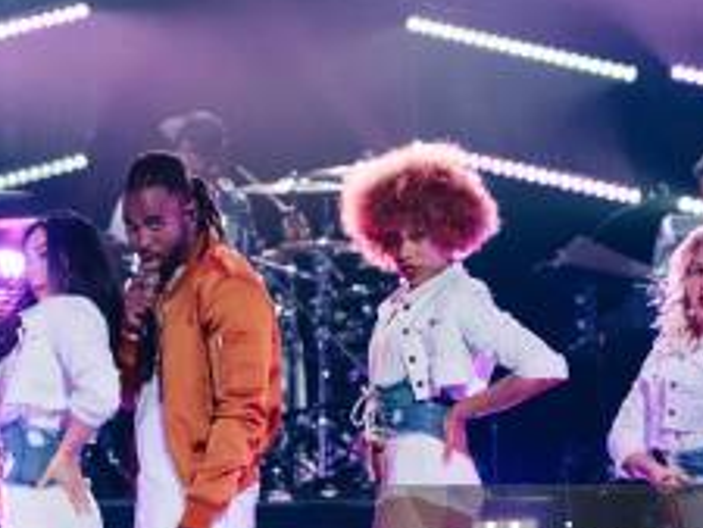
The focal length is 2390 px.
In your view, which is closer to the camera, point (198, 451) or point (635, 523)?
point (198, 451)

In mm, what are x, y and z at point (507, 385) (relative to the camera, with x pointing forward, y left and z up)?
(6582, -427, -334)

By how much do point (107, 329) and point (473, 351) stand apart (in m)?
1.01

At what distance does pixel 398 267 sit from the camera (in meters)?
6.75

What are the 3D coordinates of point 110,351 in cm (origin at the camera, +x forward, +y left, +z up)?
(636, 64, -23)

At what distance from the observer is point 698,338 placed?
6.80 m

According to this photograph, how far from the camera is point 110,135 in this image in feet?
45.3

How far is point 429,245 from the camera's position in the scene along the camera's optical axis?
667 centimetres

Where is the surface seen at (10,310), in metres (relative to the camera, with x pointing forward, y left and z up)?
(10.37, 1.48, -0.20)

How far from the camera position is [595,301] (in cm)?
1088

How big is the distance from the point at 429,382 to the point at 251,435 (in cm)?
56

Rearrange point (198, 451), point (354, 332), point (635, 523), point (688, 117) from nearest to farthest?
point (198, 451) < point (635, 523) < point (354, 332) < point (688, 117)

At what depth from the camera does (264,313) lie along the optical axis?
6.29 metres

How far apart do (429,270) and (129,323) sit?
0.85 metres

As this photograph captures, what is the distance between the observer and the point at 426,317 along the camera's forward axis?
21.6 ft

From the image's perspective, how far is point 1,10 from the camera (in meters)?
13.5

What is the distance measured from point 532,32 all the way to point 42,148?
113 inches

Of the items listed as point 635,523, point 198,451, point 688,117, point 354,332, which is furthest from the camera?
point 688,117

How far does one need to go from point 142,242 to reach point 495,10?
24.9 feet

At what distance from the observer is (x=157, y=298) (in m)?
6.43

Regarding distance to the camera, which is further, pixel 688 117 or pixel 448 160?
pixel 688 117

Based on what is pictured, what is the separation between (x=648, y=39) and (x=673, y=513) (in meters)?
6.90

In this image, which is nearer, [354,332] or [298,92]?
[354,332]
